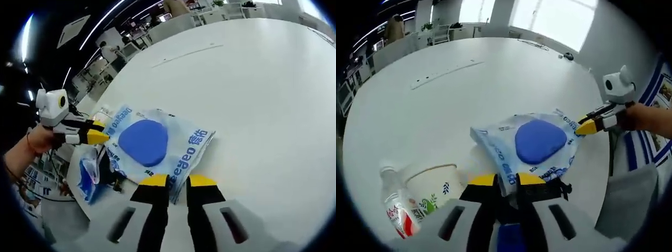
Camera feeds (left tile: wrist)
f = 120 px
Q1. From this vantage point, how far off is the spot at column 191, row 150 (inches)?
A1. Approximately 5.2 inches

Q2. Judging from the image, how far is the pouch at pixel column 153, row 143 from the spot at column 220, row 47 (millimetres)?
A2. Approximately 354 millimetres

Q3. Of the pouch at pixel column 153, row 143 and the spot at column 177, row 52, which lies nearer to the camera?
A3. The pouch at pixel column 153, row 143

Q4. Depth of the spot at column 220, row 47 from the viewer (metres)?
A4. Approximately 0.278 metres

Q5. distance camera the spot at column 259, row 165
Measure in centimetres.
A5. Approximately 9.7 centimetres

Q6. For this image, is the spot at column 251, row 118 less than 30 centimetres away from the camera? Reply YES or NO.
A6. YES

